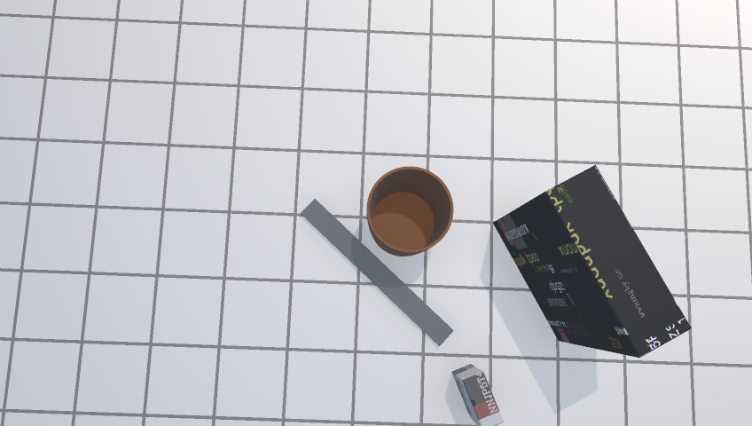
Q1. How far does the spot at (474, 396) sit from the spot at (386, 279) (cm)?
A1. 11

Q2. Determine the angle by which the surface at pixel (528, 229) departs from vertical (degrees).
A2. 0

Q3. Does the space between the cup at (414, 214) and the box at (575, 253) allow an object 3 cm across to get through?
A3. Yep

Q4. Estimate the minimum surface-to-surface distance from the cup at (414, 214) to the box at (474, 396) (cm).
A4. 9

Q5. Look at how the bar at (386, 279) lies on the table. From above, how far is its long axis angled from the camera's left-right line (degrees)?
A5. 43

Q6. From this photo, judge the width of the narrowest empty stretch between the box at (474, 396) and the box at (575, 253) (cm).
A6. 7

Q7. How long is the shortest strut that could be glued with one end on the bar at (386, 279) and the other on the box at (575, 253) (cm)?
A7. 7

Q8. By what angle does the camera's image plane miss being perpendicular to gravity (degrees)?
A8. 9

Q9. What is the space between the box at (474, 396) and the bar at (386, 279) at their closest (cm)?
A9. 2

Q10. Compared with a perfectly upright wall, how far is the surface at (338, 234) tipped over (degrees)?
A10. 90

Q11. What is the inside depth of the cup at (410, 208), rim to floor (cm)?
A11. 7

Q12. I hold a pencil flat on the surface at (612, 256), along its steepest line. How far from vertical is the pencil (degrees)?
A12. 90

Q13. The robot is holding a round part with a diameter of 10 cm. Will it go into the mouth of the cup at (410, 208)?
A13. Nope

